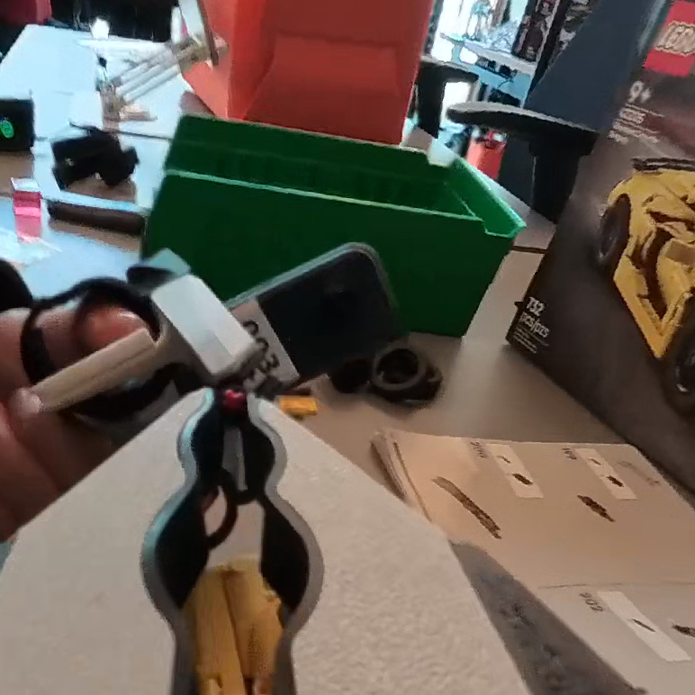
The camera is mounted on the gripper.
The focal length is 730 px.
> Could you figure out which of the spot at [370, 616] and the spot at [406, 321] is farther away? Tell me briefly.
The spot at [406, 321], by depth.
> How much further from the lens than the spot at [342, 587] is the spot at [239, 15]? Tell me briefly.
97.7cm, approximately.
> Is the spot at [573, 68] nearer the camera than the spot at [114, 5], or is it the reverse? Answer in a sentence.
The spot at [573, 68] is nearer.
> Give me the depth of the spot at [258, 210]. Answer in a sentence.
It's roughly 57.1cm from the lens.
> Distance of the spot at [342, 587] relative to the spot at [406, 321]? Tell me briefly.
Roughly 55.9cm in a straight line.
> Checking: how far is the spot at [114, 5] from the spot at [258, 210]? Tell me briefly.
Straight line: 300.8cm.
